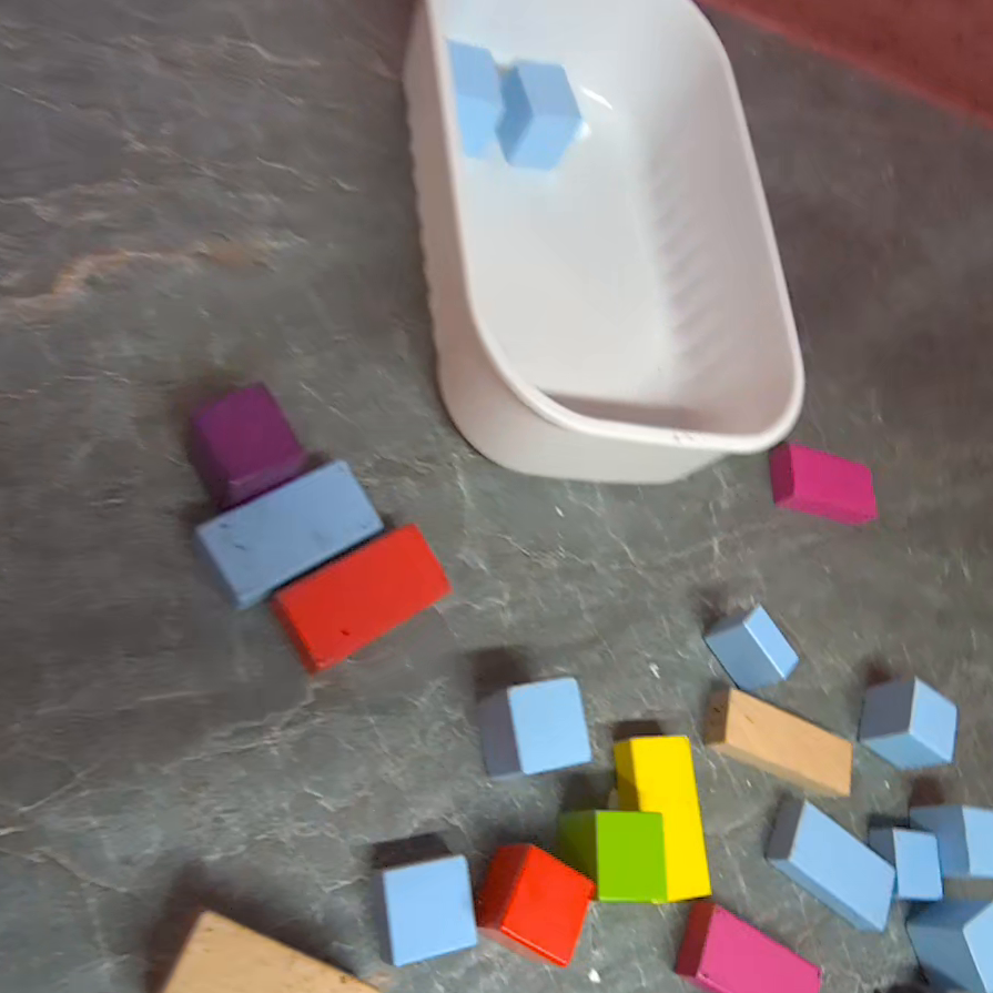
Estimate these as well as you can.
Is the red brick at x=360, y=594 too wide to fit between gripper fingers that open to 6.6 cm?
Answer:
no
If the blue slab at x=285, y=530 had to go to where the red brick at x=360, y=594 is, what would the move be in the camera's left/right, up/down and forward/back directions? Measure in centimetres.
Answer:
right: 2.5 cm, down: 2.1 cm, forward: 0.7 cm
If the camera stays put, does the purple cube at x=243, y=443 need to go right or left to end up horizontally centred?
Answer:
right
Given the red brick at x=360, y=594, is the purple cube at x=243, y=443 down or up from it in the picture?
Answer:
up
